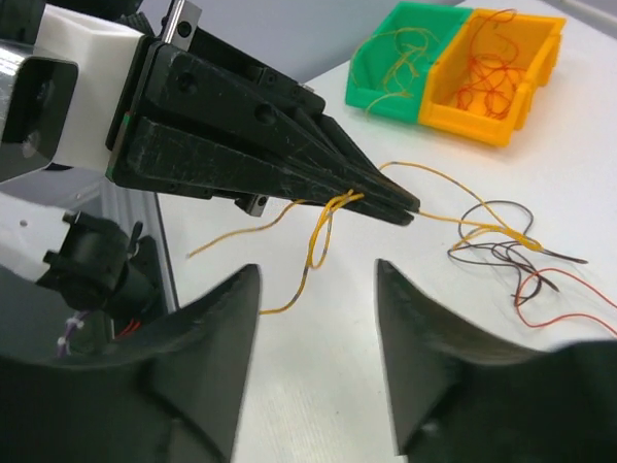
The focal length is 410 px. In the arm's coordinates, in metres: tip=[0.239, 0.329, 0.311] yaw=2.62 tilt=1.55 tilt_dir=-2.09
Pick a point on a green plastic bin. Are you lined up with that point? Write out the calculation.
Green plastic bin: at (397, 97)
Where the gripper would land if it went straight down: (404, 431)
Gap right in the image ≈ 0.043 m
Gap up in the image ≈ 0.390 m
Image right, in the arm's axes = (cos(yaw), sin(yaw)) = (cos(2.62), sin(2.62)) = (-0.867, 0.498)
Image up, in the arm's axes = (-sin(yaw), cos(yaw)) = (-0.498, -0.867)
Move = gap right × image right + gap up × image up = 0.043 × (-0.867, 0.498) + 0.390 × (-0.498, -0.867) = (-0.232, -0.317) m
New position = tip + move = (0.239, 0.329) + (-0.232, -0.317) = (0.007, 0.012) m
Distance to move = √((-0.232)² + (-0.317)²) = 0.393 m
Lined up (within 0.02 m)? 0.393 ≥ 0.02, so no
